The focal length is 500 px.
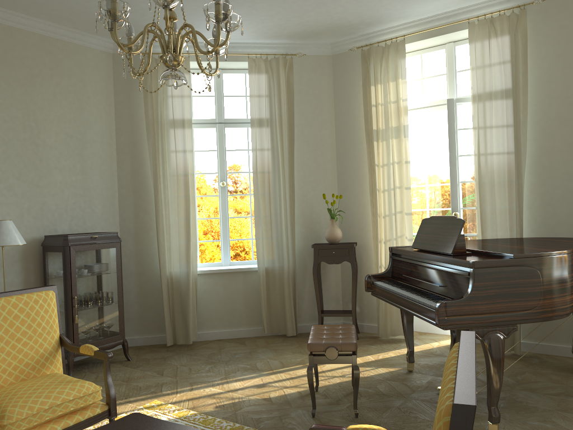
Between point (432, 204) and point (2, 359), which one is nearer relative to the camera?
point (2, 359)

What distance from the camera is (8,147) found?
491cm

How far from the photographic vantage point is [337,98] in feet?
20.6

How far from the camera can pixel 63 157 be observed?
537 centimetres

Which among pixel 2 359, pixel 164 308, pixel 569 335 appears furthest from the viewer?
pixel 164 308

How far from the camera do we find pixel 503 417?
11.5 ft

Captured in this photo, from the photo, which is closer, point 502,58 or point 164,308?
point 502,58

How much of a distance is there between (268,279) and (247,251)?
56 centimetres

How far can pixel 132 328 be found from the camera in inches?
233

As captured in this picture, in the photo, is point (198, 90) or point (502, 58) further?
point (198, 90)

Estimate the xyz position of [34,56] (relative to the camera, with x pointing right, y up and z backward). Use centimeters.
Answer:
(-261, 164, -515)

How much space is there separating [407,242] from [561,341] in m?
1.79

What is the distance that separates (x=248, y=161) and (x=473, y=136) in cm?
277

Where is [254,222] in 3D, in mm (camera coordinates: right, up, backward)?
(-419, -98, -6470)

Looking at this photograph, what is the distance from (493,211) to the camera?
4994mm

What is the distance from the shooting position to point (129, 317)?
19.4ft

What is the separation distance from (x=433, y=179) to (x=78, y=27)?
4.34 meters

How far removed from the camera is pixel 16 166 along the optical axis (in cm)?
496

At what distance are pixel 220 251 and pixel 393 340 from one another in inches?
94.3

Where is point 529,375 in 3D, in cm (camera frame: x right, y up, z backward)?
(213, -141, -436)

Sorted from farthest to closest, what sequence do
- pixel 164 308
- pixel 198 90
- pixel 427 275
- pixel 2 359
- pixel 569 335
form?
pixel 198 90
pixel 164 308
pixel 569 335
pixel 427 275
pixel 2 359

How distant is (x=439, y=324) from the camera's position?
3119 millimetres

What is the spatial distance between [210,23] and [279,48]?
3.47ft
